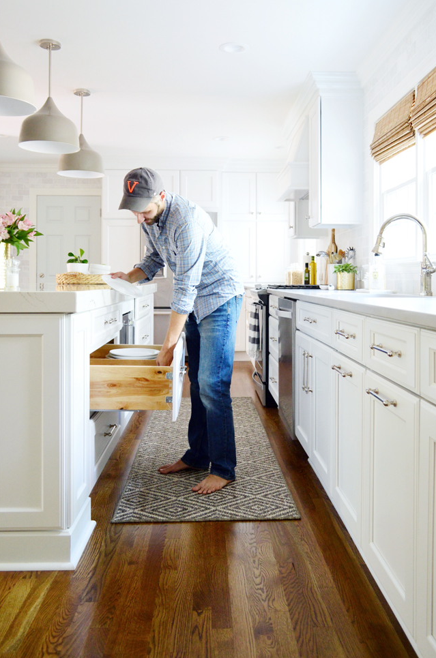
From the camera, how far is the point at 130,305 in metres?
2.87

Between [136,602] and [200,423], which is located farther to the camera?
[200,423]

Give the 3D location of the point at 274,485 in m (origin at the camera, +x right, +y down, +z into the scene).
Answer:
(0.25, 0.70, 2.16)

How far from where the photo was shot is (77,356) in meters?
1.56

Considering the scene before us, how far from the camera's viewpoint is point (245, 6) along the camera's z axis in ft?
8.93

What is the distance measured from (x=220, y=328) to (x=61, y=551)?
3.37 ft

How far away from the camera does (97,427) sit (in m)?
1.96

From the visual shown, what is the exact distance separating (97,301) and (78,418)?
0.44 m

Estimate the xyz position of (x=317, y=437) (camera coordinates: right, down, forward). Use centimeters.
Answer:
(43, 47, 210)

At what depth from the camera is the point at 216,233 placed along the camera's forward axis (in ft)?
7.00

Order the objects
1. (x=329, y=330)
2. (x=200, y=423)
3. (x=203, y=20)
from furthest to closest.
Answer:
1. (x=203, y=20)
2. (x=200, y=423)
3. (x=329, y=330)

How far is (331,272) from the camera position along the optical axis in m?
3.68

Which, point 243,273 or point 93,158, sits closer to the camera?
point 93,158

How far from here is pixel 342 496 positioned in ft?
5.48

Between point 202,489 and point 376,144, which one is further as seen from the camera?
point 376,144

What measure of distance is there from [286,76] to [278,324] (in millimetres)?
1967

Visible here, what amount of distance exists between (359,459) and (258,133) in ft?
14.2

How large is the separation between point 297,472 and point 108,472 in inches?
35.8

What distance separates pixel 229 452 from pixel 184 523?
40 cm

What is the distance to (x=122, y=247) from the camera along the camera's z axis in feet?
19.5

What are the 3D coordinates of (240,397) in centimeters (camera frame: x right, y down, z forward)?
(18, 56, 397)

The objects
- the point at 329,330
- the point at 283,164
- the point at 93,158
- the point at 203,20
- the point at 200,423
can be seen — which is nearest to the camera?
the point at 329,330

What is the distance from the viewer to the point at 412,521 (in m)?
1.04
